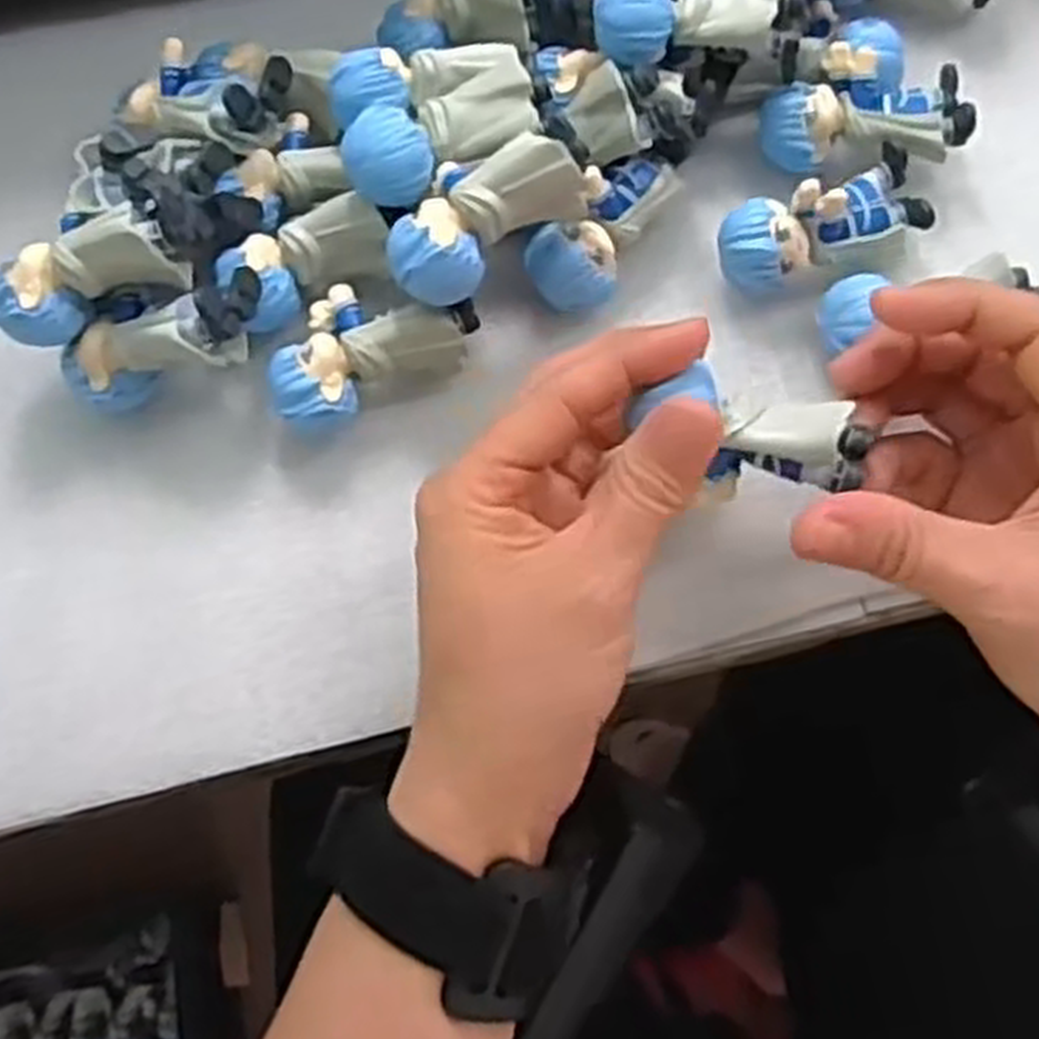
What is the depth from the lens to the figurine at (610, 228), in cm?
35.4
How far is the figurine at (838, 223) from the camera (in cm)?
35.1
